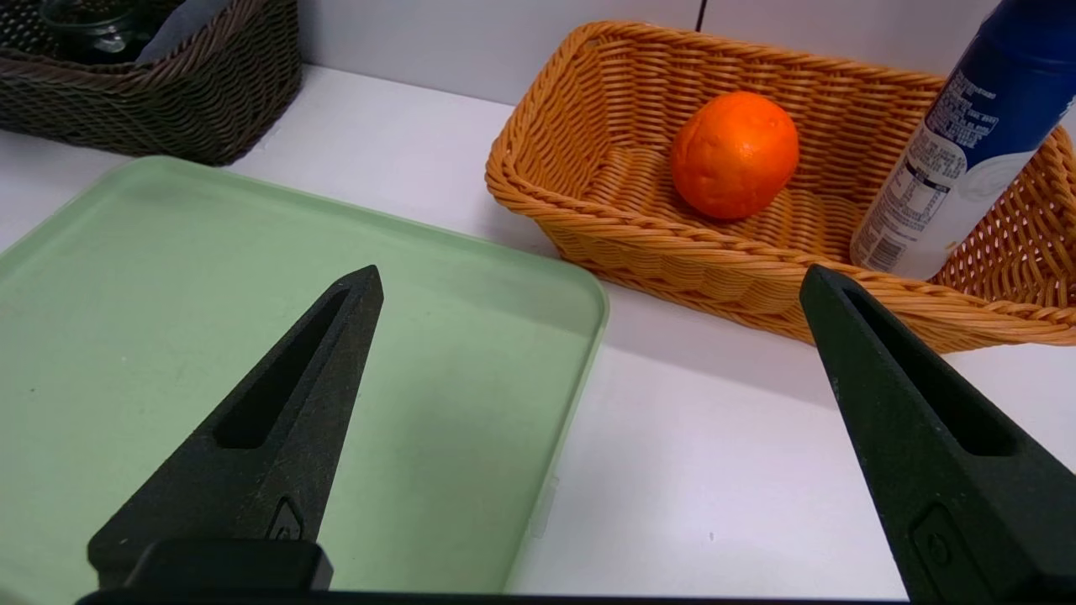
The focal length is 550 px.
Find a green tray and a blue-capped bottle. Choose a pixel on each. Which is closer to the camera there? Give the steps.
Green tray: pixel (210, 337), depth ≈ 32.2 cm
Blue-capped bottle: pixel (958, 142), depth ≈ 24.8 cm
Depths: 24.8 < 32.2
Answer: blue-capped bottle
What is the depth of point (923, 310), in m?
0.231
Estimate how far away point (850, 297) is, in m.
0.103
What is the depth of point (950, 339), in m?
0.256
